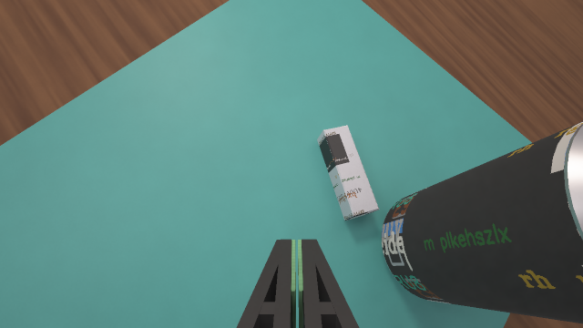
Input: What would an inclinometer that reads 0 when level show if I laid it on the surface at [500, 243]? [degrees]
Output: 90
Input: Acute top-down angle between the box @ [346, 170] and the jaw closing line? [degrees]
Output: 73
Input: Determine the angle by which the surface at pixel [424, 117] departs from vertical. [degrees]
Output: 90
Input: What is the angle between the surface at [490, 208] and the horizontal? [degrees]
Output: 90
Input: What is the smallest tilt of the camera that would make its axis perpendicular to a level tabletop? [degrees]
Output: 22
